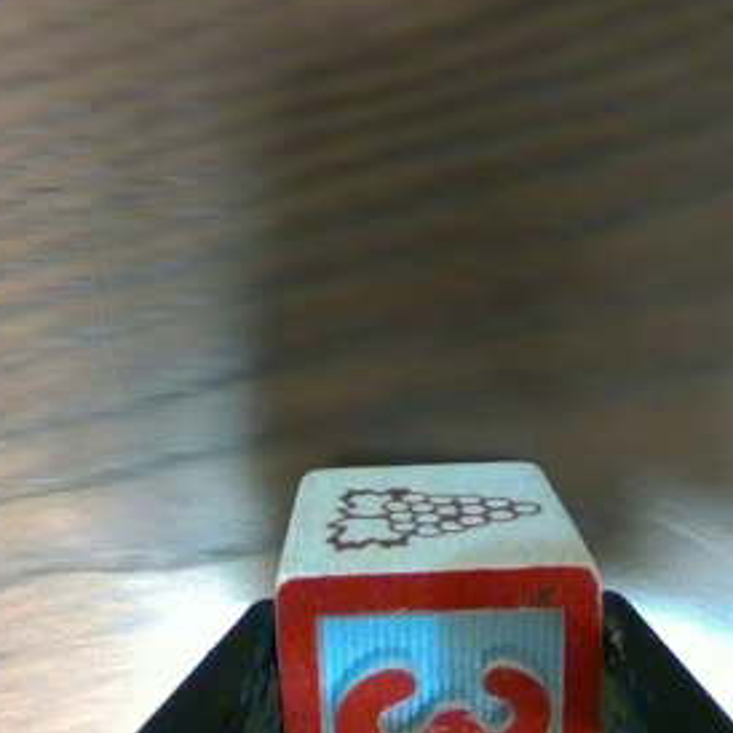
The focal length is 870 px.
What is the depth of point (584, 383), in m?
0.107
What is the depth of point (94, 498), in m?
0.114
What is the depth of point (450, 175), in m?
0.104
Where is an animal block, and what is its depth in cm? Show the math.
Position in the image: (437, 571)
Opposite edges: (280, 653), (601, 649)
Size in the image = √((601 - 280)² + (653 - 649)²) = 321 px
Real size ≈ 2.9 cm
Distance from the camera = focal length × real size / size in the image = 870 × 2.9 / 321 = 7.9 cm
